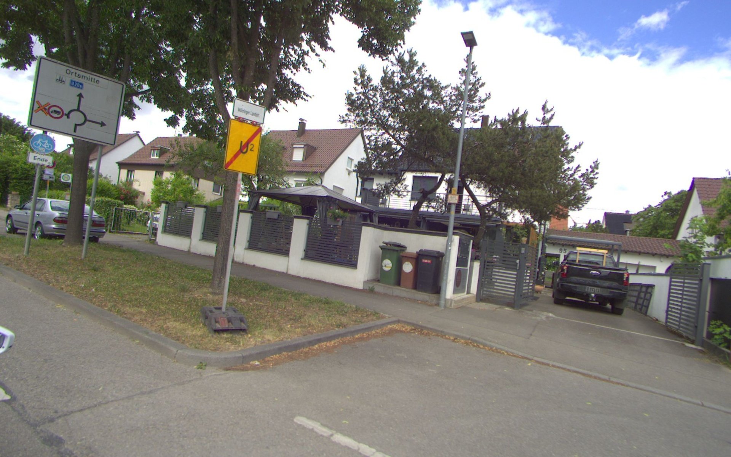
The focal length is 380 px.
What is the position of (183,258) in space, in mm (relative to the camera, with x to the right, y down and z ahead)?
(-6006, 619, 12280)

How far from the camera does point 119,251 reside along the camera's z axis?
11231mm

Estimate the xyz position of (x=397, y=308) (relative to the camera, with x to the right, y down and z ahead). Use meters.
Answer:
(0.66, 1.45, 8.06)

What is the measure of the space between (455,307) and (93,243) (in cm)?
1201

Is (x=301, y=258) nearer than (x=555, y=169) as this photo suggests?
No

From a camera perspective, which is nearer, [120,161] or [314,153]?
[314,153]

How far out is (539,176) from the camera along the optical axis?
27.4 ft

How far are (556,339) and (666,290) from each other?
6646 millimetres

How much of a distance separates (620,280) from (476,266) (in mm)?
4271

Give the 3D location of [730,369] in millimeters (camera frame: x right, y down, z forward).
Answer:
(6087, 2111, 6295)

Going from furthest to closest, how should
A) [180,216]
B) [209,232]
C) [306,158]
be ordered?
[306,158] → [180,216] → [209,232]

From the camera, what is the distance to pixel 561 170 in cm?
939

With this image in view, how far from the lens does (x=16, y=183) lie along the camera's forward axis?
90.1 ft

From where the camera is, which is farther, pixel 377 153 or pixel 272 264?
pixel 272 264

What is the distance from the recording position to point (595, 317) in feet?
33.2

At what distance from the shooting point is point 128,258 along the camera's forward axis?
10.1 meters

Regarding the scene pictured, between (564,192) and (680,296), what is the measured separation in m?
4.06

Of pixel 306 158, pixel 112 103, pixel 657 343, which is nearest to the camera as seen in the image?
pixel 657 343

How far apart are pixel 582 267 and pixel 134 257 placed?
12849 mm

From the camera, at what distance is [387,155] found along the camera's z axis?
11.2m

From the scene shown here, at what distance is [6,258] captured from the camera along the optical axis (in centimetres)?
773

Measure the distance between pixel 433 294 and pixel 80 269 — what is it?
25.2 feet

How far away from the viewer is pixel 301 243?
11.4m
